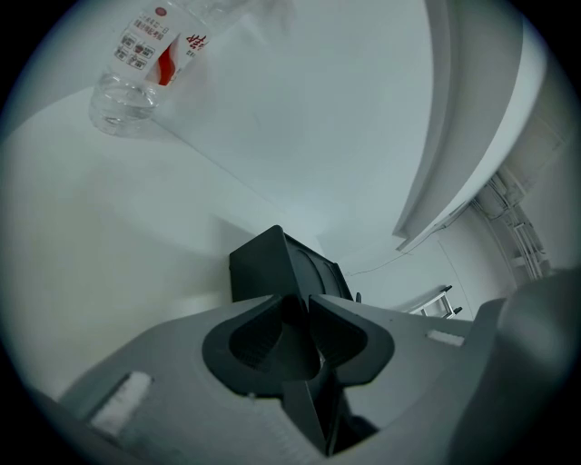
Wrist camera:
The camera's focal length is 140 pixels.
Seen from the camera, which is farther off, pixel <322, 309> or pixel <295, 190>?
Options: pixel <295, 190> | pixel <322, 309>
pixel <295, 190>
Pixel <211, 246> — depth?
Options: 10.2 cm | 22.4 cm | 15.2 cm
15.2 cm
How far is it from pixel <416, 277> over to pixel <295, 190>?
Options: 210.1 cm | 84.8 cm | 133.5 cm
210.1 cm
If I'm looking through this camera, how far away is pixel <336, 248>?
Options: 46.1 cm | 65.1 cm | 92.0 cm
92.0 cm
